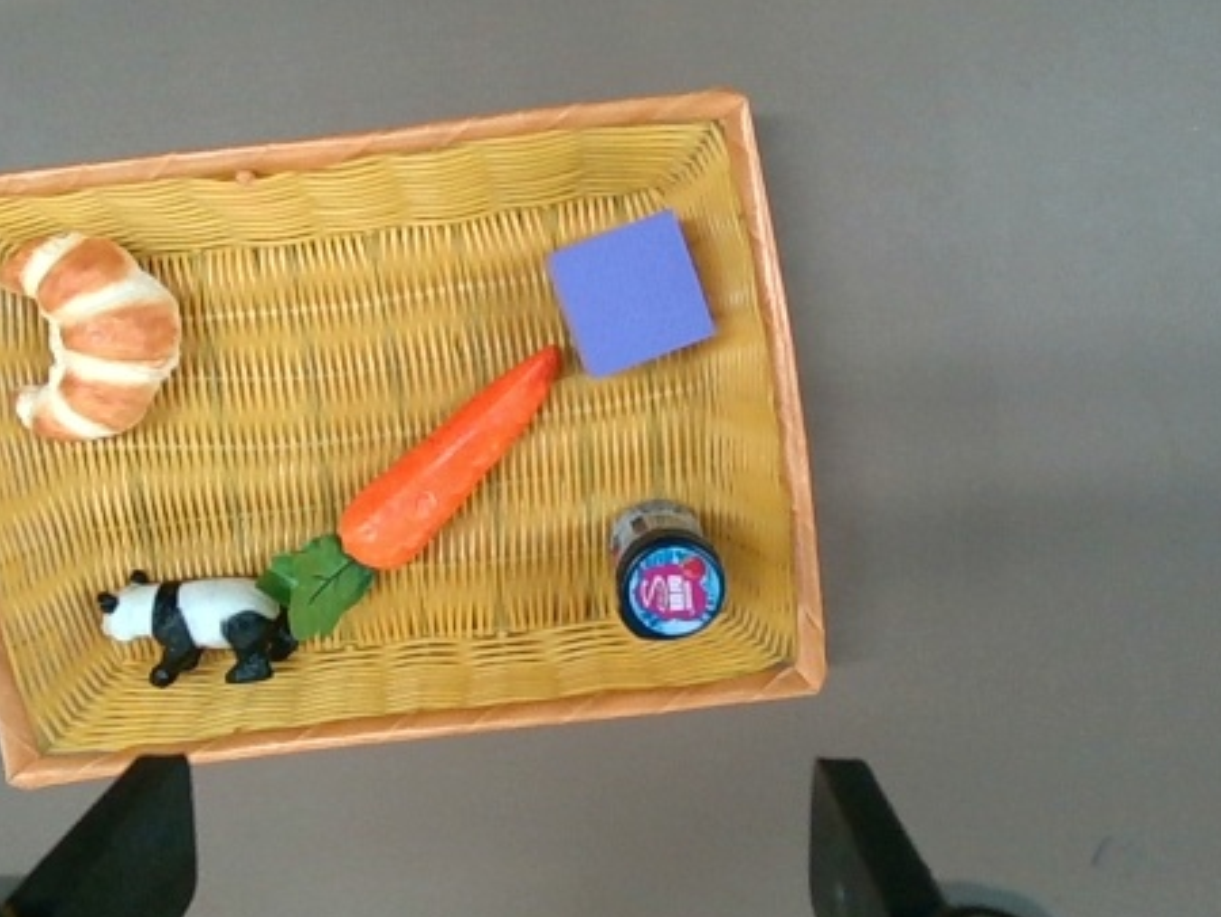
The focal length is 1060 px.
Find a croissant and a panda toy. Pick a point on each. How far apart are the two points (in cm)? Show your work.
Croissant: at (109, 310), depth: about 48.6 cm
Panda toy: at (188, 617), depth: about 51.8 cm
Gap in the image plane: about 15.0 cm
Depth gap = 51.8 - 48.6 = 3.2 cm
Distance = sqrt(gap in the image plane^2 + depth gap^2) = sqrt(15.0^2 + 3.2^2) = 15.3 cm
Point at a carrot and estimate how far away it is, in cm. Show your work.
Pixel: (392, 519)
Edge pixels: (355, 557), (558, 354)
Size in pixels = sqrt((558 - 355)^2 + (557 - 354)^2) = 287 px
Real size: about 13.8 cm
Distance = focal length * real size / size in pixels = 1060 * 13.8 / 287 = 51.0 cm
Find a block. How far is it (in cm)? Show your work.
Pixel: (628, 283)
Edge pixels: (567, 318), (695, 272)
Size in pixels = sqrt((695 - 567)^2 + (318 - 272)^2) = 136 px
Real size: about 6.1 cm
Distance = focal length * real size / size in pixels = 1060 * 6.1 / 136 = 47.5 cm
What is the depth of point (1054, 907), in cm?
56.8
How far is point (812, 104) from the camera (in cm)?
53.0
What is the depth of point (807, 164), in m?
0.532
